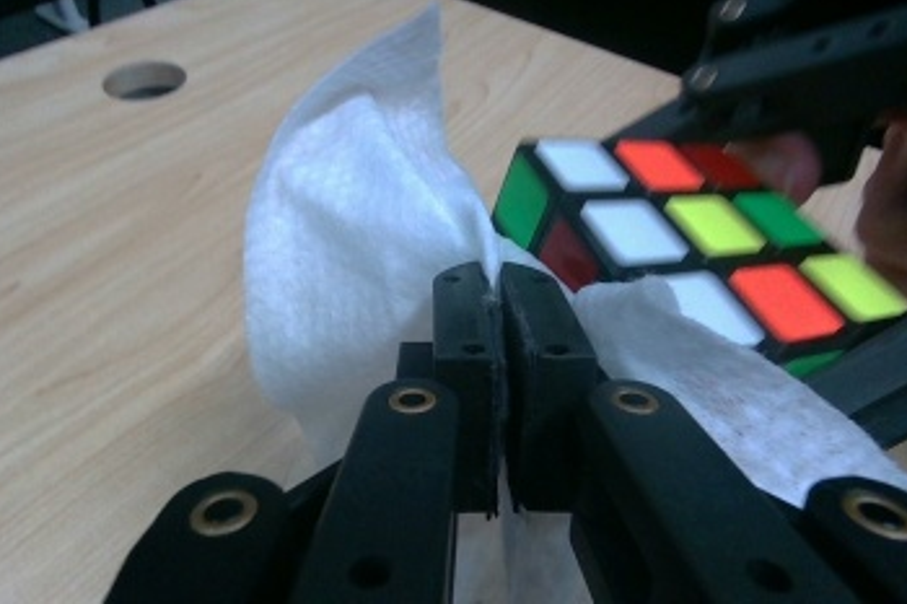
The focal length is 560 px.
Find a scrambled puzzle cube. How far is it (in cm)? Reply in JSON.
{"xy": [631, 208], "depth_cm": 9.9}
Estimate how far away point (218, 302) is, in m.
0.24
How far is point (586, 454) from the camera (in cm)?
7.0
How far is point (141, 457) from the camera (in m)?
0.19
